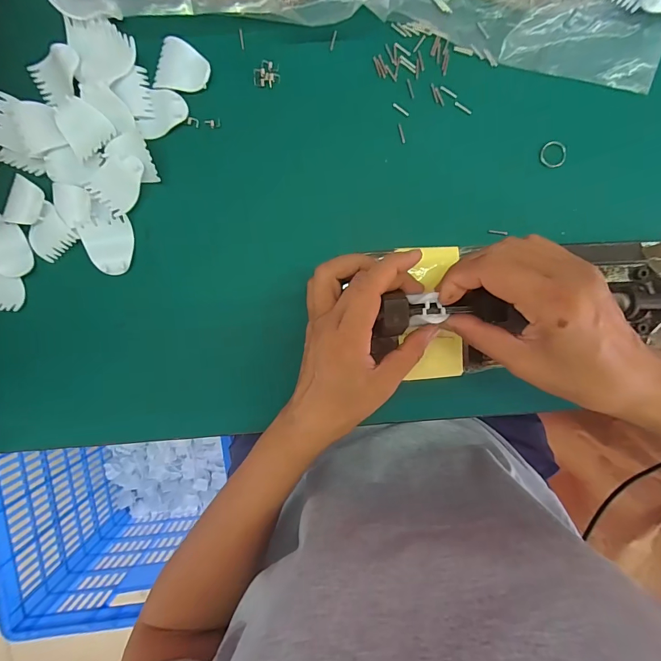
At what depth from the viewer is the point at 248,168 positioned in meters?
0.327

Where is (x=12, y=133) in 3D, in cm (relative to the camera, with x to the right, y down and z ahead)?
(-25.4, -15.7, 30.4)

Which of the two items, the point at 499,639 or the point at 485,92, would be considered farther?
the point at 485,92

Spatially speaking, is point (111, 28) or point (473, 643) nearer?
point (473, 643)

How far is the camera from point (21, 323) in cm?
32.5

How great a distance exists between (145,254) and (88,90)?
0.129 meters

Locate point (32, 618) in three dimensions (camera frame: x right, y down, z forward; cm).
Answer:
(-55.3, 53.4, 70.6)

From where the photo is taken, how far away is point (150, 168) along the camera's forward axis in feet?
1.005

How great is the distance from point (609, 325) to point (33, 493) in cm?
99.3

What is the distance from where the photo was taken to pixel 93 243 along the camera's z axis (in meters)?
0.310

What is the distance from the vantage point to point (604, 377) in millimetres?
216

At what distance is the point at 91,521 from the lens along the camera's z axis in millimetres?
915

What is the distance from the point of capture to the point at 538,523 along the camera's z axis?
0.236 metres

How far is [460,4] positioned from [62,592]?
1132 mm

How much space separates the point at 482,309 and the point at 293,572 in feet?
0.683

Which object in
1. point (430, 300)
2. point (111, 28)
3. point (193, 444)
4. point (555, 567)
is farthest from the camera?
point (193, 444)

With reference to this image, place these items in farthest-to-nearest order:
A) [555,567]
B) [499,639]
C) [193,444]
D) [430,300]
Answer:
[193,444] → [430,300] → [555,567] → [499,639]

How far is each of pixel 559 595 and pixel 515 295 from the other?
15.4 cm

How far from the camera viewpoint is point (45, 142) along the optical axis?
30.2cm

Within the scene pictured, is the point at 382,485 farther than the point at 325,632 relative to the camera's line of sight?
Yes

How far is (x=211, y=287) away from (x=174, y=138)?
123mm

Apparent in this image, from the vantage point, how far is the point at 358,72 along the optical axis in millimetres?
312

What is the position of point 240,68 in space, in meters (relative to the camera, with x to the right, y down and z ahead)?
(-0.073, -0.214, 0.311)
